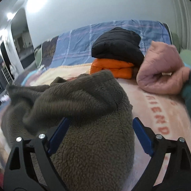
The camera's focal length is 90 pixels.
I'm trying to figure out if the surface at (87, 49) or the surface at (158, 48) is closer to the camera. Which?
the surface at (158, 48)
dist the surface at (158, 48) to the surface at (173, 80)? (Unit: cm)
11.9 centimetres
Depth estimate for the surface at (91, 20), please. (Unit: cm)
87.9 centimetres
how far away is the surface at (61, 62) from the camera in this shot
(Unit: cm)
100.5 centimetres
